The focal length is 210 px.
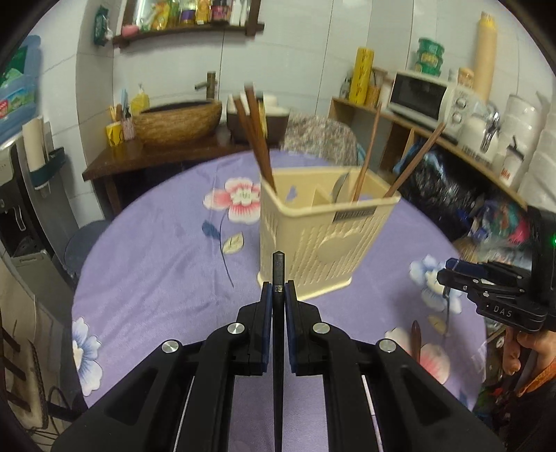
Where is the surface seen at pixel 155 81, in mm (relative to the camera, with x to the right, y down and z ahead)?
(-631, -776, 742)

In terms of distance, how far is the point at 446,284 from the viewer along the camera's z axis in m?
0.174

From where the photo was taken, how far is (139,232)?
1.081 ft

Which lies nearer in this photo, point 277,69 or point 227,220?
point 227,220

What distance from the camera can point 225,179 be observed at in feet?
1.605

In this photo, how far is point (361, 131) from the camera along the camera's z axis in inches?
48.08

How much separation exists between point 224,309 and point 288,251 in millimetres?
125

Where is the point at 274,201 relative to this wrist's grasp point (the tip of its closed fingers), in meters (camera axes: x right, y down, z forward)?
(-0.003, -0.061, 0.040)

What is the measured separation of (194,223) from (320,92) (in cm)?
119.0

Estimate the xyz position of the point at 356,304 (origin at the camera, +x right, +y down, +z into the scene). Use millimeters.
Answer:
(111, 102, 279)

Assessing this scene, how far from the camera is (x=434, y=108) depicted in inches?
24.14

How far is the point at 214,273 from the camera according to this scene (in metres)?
0.291

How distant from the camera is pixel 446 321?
10.09 inches

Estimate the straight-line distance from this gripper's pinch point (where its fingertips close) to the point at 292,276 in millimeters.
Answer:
98

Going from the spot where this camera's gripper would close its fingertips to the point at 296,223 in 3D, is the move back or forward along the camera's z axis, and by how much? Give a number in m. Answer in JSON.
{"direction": "forward", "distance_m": 0.040}

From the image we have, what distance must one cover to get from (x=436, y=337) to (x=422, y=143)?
0.815 metres

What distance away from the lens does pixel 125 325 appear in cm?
20.3

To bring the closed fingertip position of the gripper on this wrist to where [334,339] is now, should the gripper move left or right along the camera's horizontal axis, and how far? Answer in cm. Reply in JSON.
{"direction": "right", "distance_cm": 2.0}

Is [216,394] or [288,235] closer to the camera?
[216,394]

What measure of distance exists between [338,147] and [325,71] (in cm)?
62.4

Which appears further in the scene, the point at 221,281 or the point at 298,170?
the point at 221,281

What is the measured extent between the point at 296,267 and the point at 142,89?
114.4 centimetres

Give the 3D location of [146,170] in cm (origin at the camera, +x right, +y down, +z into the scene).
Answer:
(-71.9, -34.4, 96.6)

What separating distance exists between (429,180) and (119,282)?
0.938 meters

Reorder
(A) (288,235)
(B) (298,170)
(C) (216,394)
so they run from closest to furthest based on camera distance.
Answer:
(C) (216,394) → (A) (288,235) → (B) (298,170)

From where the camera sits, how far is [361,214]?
0.194m

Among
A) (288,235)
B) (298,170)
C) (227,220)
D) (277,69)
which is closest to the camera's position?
(288,235)
